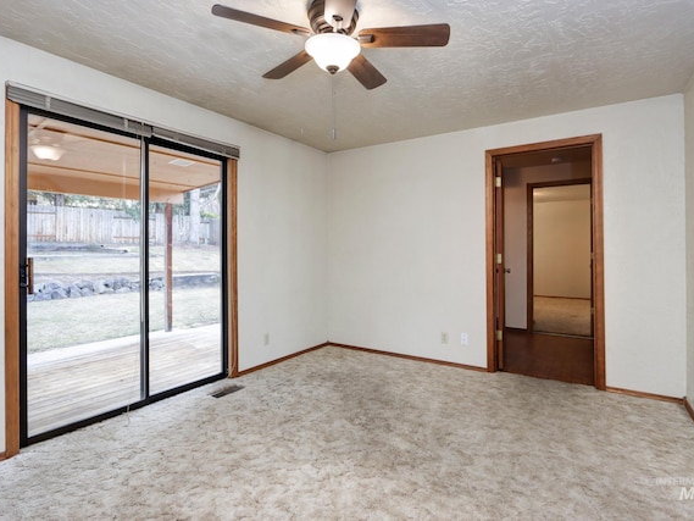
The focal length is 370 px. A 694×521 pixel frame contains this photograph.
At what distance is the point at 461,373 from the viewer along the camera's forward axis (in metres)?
3.68

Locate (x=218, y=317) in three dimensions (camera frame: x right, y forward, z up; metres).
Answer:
(-1.25, 3.64, -0.56)

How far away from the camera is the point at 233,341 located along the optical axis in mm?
3604

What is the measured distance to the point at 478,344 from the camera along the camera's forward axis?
379 centimetres

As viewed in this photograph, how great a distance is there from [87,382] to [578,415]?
12.1ft

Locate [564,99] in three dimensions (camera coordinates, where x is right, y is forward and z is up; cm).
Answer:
(182, 305, 134)

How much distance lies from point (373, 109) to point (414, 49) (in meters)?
1.03

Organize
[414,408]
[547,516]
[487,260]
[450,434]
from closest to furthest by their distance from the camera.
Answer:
1. [547,516]
2. [450,434]
3. [414,408]
4. [487,260]

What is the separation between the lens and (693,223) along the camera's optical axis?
2.66 meters

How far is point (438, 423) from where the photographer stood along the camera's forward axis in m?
2.62

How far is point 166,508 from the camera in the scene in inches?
70.3

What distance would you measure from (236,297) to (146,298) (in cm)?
81

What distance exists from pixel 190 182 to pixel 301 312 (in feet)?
6.30

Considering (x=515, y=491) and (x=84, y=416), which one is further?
(x=84, y=416)

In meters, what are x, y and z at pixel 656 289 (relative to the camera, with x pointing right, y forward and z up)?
(2.56, 3.01, -0.24)

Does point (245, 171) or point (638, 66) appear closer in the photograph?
point (638, 66)

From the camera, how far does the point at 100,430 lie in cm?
257

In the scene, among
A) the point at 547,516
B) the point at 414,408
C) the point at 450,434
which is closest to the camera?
the point at 547,516

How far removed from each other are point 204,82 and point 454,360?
3.46 m

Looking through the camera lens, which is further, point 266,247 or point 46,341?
point 266,247

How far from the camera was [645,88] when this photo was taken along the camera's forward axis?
2817 mm

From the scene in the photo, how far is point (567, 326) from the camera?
5832 mm

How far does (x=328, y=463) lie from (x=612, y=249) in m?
2.92
